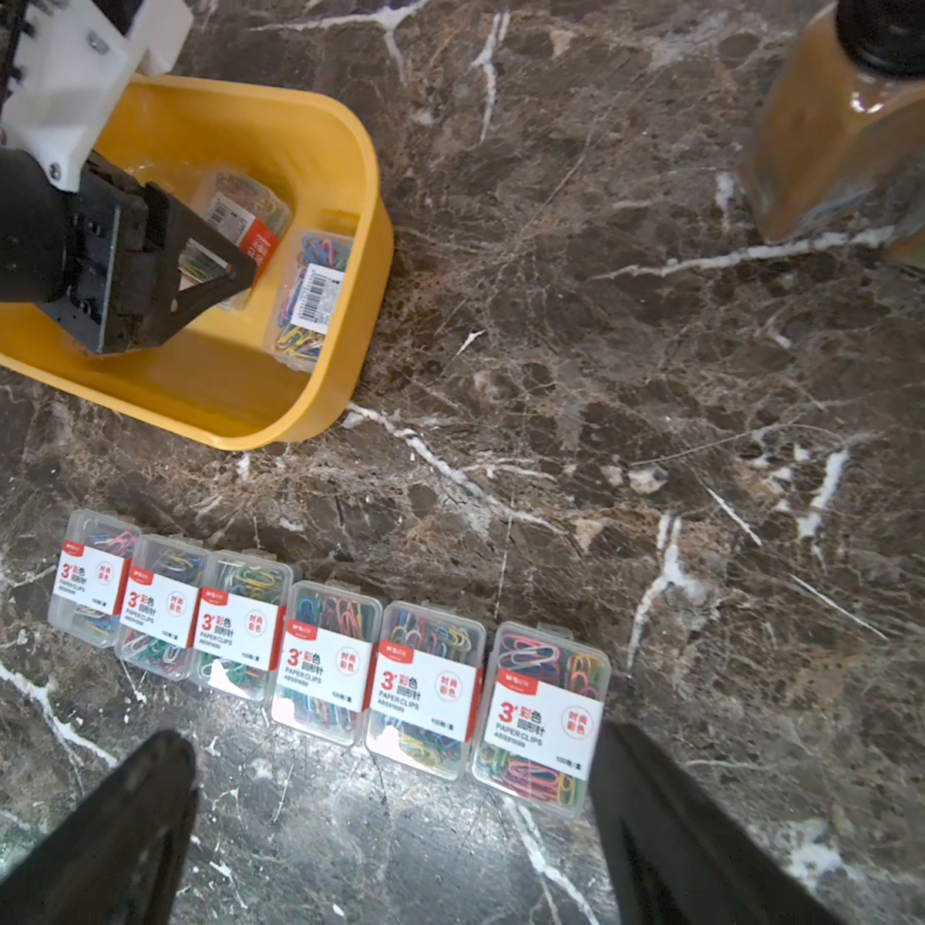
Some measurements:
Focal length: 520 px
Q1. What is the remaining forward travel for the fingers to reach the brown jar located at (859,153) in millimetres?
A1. roughly 141 mm

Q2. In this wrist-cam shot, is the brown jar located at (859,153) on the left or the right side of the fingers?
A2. right

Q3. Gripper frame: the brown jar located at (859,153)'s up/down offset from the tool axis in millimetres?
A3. up: 97 mm

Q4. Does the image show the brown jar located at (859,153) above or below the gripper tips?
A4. above

